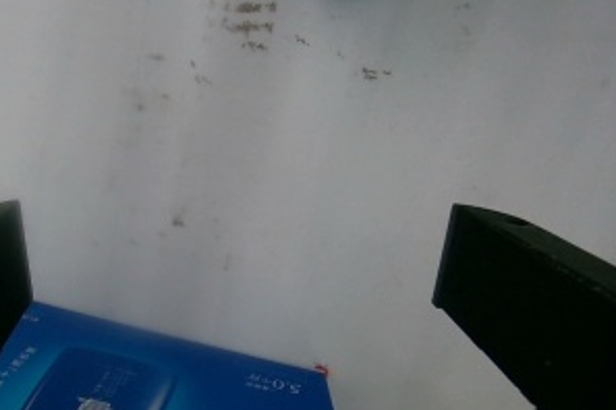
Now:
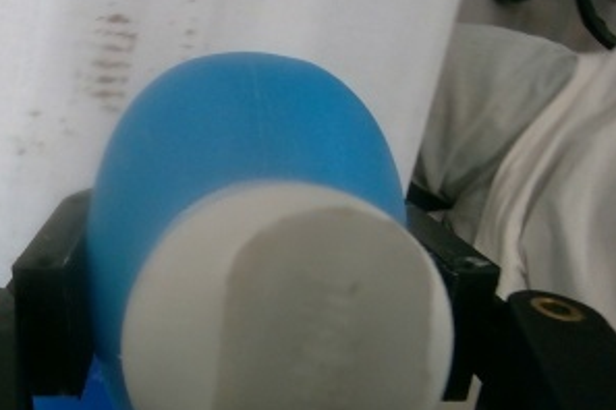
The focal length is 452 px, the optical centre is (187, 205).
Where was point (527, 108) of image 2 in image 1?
out of view
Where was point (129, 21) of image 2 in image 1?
out of view
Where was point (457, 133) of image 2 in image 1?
out of view
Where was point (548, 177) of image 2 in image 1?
out of view
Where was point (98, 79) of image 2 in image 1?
[238, 8]
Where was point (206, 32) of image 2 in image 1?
out of view
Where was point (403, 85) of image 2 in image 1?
out of view
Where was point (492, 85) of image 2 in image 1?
out of view
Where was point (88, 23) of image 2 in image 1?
out of view
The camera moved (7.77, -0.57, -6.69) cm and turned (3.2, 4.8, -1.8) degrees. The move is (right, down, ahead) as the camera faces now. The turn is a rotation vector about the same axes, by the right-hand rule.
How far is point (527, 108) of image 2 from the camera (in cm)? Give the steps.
Match in image 1: out of view, so can't triangulate
Depth ≈ 43.0 cm
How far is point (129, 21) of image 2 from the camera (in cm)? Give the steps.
Match in image 1: out of view, so can't triangulate
Depth ≈ 33.1 cm
